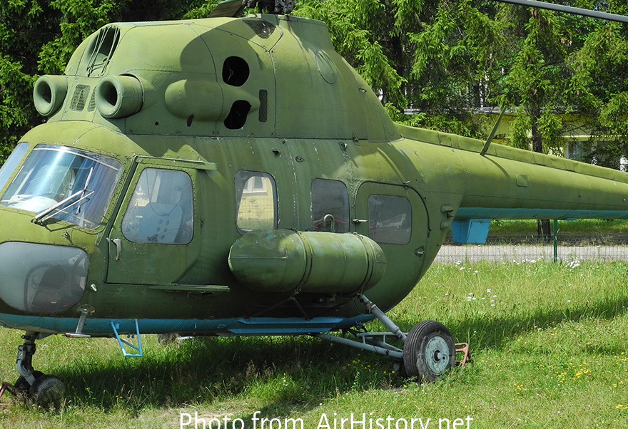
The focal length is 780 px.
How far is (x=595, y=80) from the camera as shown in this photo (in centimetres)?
2424

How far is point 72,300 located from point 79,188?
3.44ft

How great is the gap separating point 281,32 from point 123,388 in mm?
4341

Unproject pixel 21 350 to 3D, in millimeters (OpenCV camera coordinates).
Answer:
(-2981, 1386, 8053)

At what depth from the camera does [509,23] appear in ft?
76.9

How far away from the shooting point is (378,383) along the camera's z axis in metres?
8.79

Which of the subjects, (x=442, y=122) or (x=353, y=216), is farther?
(x=442, y=122)

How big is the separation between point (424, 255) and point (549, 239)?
14.6 metres

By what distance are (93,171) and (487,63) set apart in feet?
61.2

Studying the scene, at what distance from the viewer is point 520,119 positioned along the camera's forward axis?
22329 millimetres

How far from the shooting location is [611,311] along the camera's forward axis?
1240cm

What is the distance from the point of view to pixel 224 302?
817cm

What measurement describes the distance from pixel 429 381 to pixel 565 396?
1.44 metres

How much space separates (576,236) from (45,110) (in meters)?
20.2

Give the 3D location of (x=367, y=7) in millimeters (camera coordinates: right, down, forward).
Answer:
(1519, -5922, 22195)

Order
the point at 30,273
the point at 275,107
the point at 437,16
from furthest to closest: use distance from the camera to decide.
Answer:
the point at 437,16 → the point at 275,107 → the point at 30,273

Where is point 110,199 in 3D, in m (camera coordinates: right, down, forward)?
(-1.92, -0.15, 7.41)

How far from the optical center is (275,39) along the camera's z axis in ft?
29.0

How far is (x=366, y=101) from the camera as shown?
966 centimetres

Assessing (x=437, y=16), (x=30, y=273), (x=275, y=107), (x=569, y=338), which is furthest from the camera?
(x=437, y=16)

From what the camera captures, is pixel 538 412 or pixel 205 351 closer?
pixel 538 412

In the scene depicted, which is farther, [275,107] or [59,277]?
[275,107]

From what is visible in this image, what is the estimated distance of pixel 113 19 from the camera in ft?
66.8
